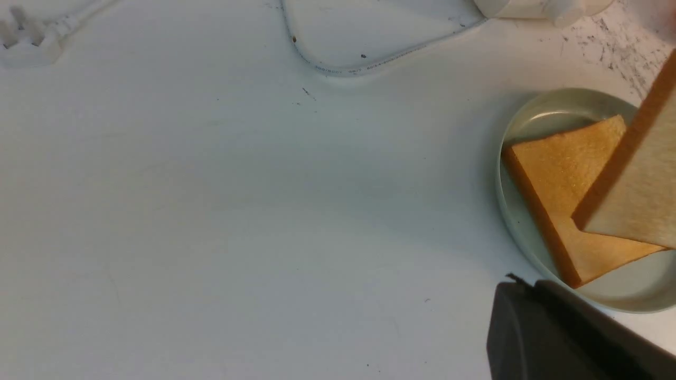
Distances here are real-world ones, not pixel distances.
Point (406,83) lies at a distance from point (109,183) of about 9.3 inches.
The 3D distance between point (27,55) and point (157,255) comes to 6.5 inches.
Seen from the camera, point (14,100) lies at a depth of 12.7 inches.
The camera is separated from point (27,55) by 12.8 inches.
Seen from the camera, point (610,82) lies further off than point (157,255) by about 5.6 inches.
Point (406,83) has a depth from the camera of 15.6 inches.
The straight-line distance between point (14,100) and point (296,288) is 9.0 inches.
